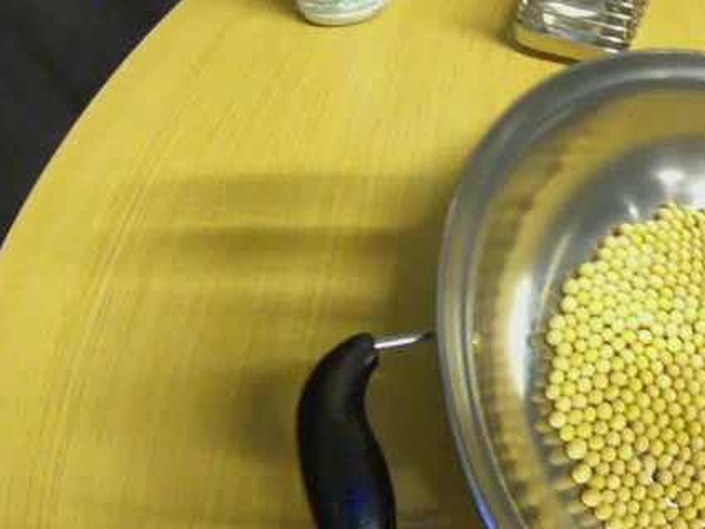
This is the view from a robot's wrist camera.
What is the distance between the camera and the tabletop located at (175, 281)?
The z-distance from the camera to the tabletop located at (175, 281) is 0.233 metres.
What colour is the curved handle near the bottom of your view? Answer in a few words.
Black
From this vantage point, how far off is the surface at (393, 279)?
Relative to the camera, the surface at (393, 279) sits at a depth of 0.222 metres.
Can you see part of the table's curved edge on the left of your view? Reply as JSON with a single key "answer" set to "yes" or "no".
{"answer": "yes"}
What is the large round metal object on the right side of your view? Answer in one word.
Pan
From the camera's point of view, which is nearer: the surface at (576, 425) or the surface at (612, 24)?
Between the surface at (576, 425) and the surface at (612, 24), the one that comes first in depth is the surface at (576, 425).
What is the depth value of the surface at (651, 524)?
The picture puts the surface at (651, 524) at a depth of 0.145 metres.
